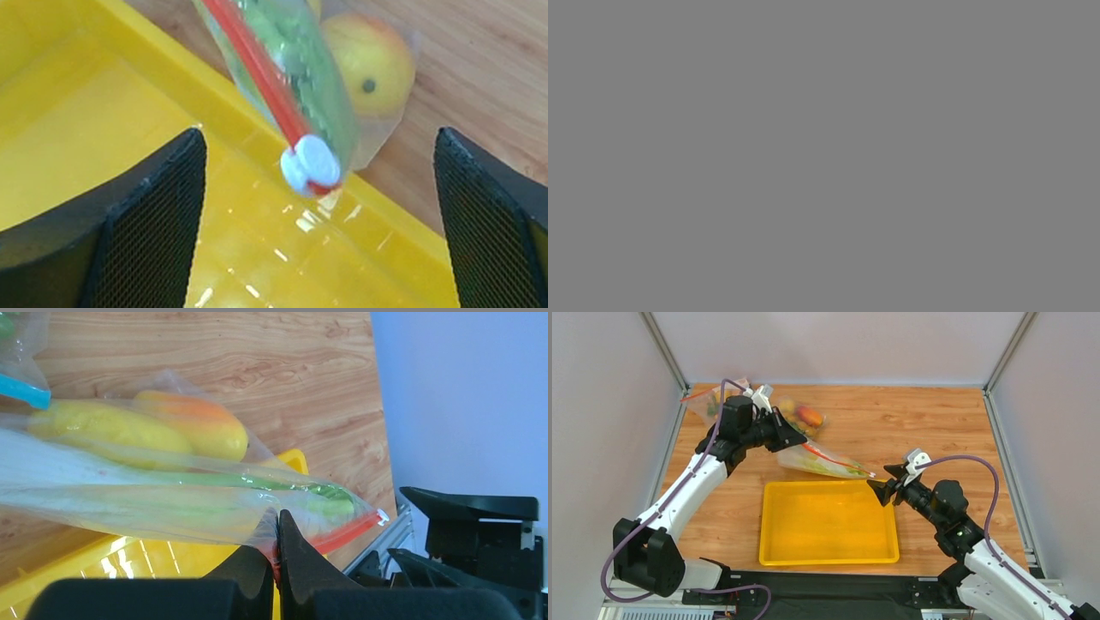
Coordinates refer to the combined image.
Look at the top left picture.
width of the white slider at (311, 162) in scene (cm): 1.6
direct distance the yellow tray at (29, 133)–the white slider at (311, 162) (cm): 29.7
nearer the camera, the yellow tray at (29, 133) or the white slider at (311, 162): white slider
